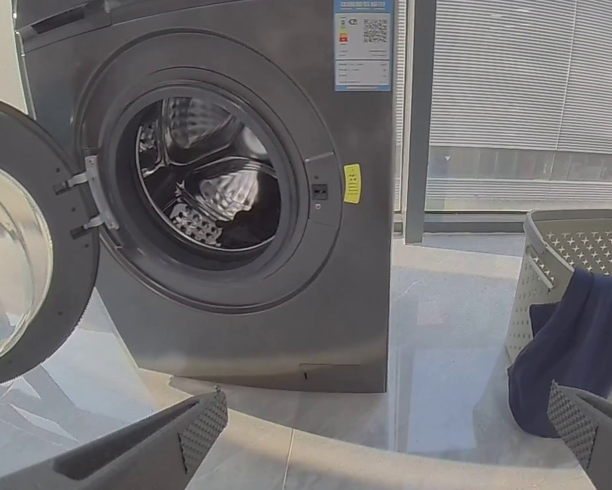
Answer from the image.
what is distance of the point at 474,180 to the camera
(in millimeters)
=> 1191
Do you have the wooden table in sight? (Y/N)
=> N
